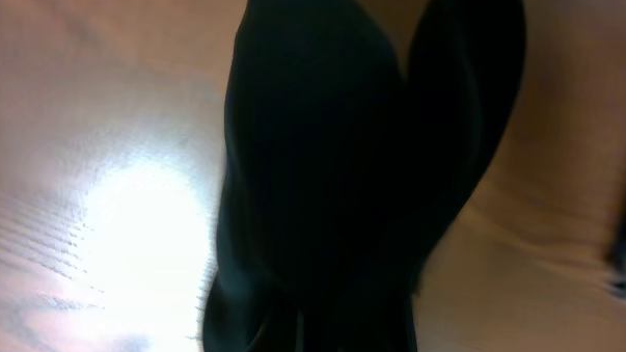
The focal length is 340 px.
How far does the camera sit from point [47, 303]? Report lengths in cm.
27

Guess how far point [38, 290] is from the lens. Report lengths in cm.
27

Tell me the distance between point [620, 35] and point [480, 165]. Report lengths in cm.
17

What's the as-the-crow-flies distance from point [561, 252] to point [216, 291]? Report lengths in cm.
34

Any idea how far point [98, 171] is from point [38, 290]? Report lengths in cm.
11

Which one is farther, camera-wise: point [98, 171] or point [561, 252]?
point [561, 252]

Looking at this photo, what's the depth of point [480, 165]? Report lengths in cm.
30

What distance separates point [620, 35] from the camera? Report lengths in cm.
29

